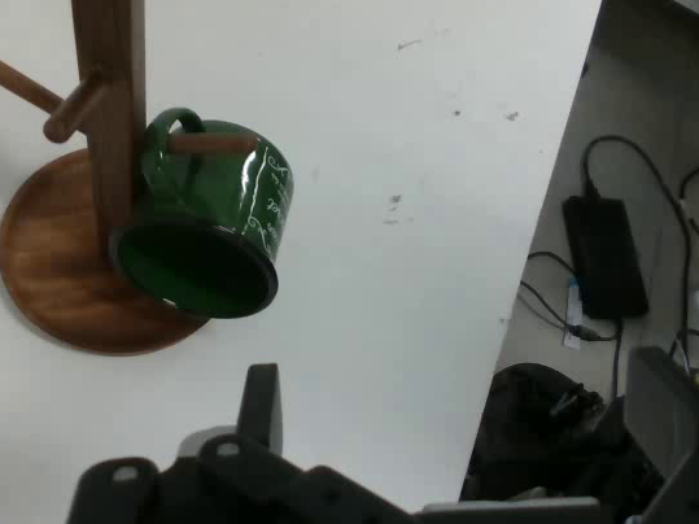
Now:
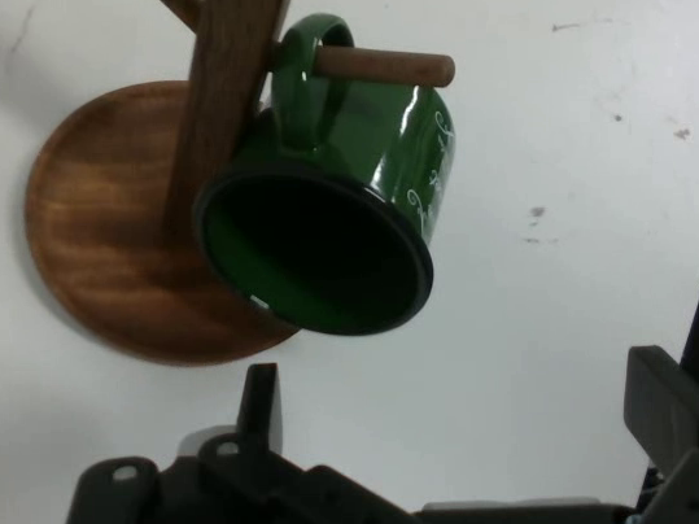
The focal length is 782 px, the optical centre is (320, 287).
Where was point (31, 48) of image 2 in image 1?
out of view
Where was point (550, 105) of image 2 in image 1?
[400, 111]
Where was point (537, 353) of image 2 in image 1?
[401, 307]
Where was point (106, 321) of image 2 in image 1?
[69, 332]
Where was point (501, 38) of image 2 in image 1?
[355, 63]
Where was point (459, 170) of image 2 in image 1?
[330, 176]
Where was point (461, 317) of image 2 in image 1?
[339, 289]
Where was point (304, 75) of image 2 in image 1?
[161, 154]
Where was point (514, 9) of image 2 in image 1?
[364, 37]
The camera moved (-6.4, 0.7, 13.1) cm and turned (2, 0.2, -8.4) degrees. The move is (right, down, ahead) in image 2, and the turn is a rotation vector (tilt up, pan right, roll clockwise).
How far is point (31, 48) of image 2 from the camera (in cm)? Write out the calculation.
Same point in image 1: out of view, so can't triangulate
Depth by eye ≈ 38.8 cm
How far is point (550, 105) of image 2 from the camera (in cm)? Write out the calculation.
Same point in image 1: (400, 111)
Lens distortion: small
Corrected for the turn = (400, 111) rotated by (-2, -0.2, 8.4) degrees = (419, 153)
Parallax in x = 419 - 550 = -131 px
Pixels from centre = 419 - 320 = 99 px
Depth = (focal length × move right - pixels from centre × move ahead) / parallax = (782 × (-6.4) - 99 × 13.1) / (-131) = (-5004.8 - 1296.9) / (-131) = -6301.7 / (-131) = 48.1 cm
